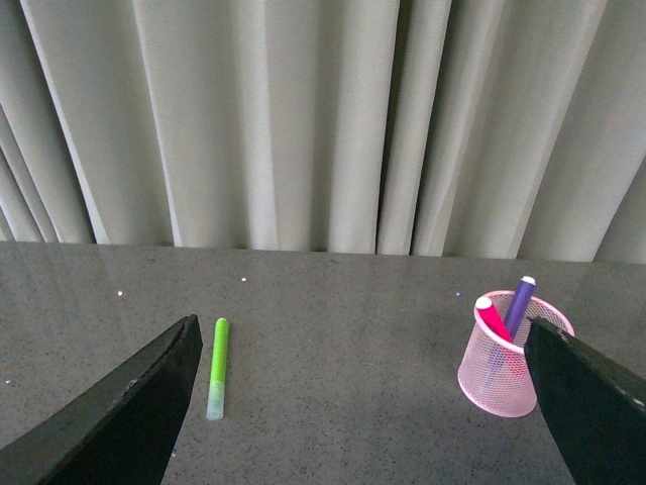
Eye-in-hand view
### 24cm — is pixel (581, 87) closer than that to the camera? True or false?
false

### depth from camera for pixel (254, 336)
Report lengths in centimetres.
roughly 48.8cm

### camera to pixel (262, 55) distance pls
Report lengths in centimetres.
roughly 49.4cm

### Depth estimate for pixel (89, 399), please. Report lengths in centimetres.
roughly 6.9cm

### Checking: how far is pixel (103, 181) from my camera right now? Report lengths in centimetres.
roughly 59.0cm

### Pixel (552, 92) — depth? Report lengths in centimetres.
roughly 52.6cm

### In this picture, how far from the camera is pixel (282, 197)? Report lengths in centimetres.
roughly 60.8cm

